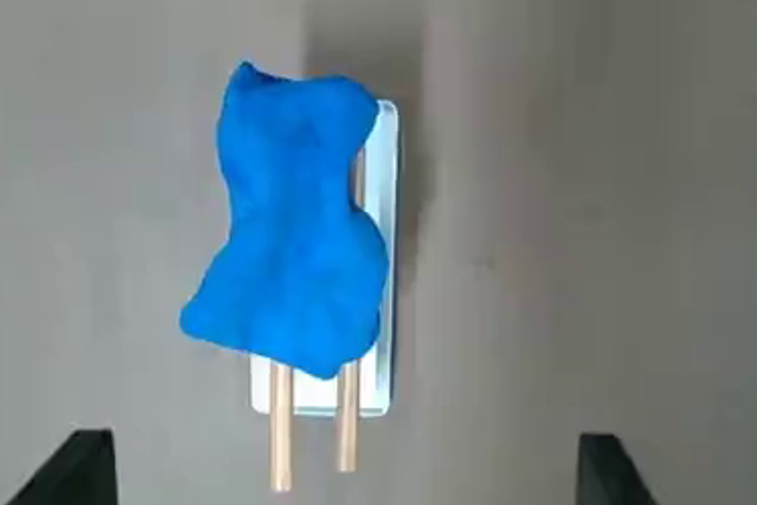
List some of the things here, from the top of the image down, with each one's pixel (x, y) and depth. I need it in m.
1. blue cloth: [299, 277]; 0.423 m
2. wooden chopstick: [281, 376]; 0.485 m
3. wooden chopstick: [348, 384]; 0.524 m
4. white rectangular tray: [313, 396]; 0.561 m

